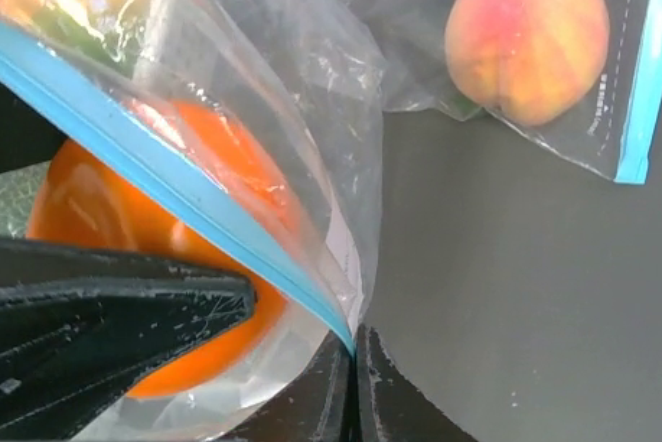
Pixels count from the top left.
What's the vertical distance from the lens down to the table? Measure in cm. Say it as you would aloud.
twenty-nine centimetres
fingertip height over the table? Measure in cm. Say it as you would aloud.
fifteen centimetres
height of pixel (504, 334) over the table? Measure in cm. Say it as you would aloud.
zero centimetres
